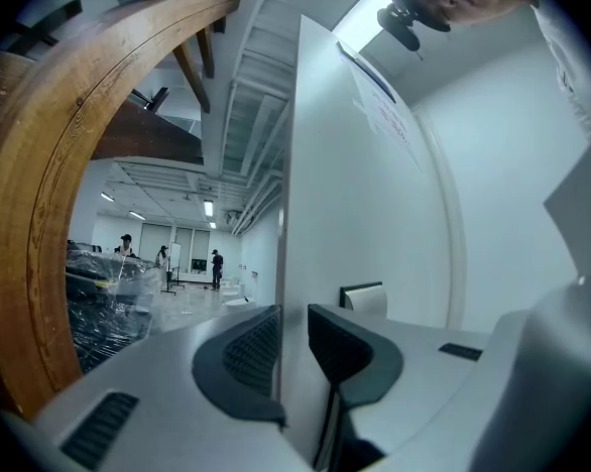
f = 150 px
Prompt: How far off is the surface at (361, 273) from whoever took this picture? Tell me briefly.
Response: 14 centimeters or so.

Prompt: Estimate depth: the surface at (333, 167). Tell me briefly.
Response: Around 14 centimeters.

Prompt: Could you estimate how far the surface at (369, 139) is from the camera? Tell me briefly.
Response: Close to 19 centimeters.

